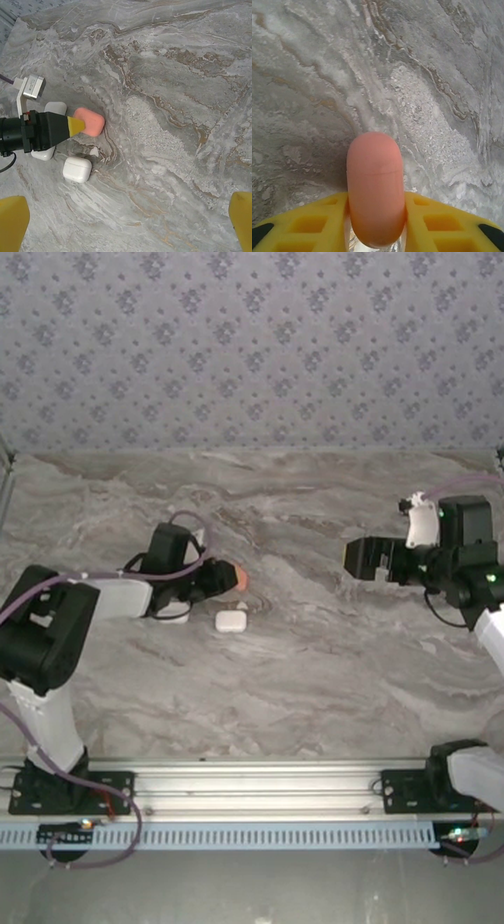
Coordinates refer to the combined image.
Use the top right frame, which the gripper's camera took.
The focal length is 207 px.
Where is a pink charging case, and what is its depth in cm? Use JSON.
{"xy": [376, 194], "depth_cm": 6.9}
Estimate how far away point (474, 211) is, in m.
0.237
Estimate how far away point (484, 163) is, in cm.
26.6
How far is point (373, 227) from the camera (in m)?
0.070
